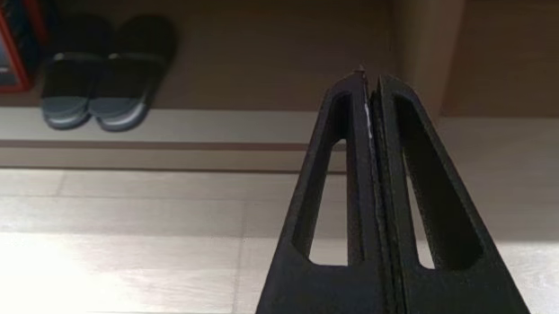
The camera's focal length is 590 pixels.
Of the spot at column 218, row 106 and the spot at column 545, row 54, which one is farther from the camera?

The spot at column 545, row 54

Of the spot at column 292, row 140 and the spot at column 500, row 79, which one is farther from the camera?

The spot at column 500, row 79

Of the spot at column 226, row 258 and the spot at column 102, row 21, which one is farther from the camera?

The spot at column 102, row 21

Where along the depth axis is the spot at column 409, row 67, counting from the camera? [centimeters]

88.5 cm

distance from the spot at column 500, row 79 to the spot at column 545, row 54? [centimeters]

13.5 cm

